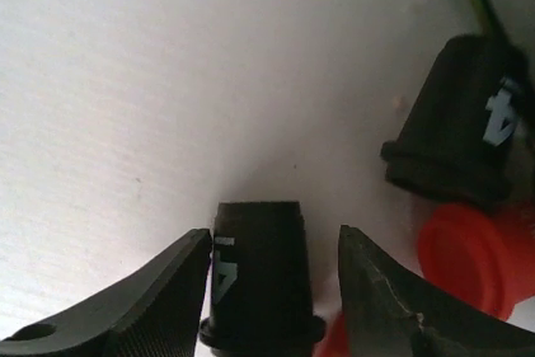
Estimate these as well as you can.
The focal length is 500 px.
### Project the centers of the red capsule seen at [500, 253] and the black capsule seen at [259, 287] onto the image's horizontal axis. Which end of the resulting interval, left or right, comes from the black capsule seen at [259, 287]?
left

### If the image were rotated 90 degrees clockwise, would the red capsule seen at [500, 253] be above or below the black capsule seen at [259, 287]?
below

